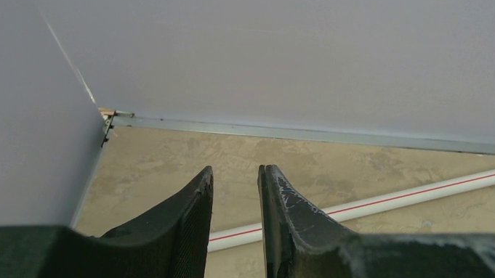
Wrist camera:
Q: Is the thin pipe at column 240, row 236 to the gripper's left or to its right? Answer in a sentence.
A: With the gripper as reference, the thin pipe at column 240, row 236 sits to the left.
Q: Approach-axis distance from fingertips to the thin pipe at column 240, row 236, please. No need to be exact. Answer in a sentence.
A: In the gripper's forward direction, the gap from the tips to the thin pipe at column 240, row 236 measures 10 cm.
